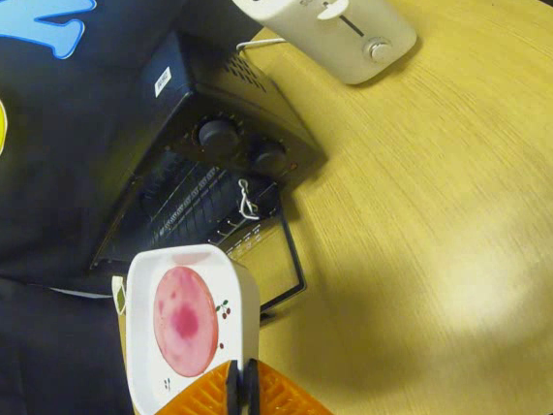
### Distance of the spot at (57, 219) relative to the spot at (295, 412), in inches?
Roughly 36.3 in.

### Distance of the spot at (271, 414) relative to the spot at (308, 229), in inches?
Roughly 10.9 in.

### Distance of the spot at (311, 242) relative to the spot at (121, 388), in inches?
Roughly 28.6 in.

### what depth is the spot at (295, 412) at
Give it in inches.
Roughly 3.5 in.

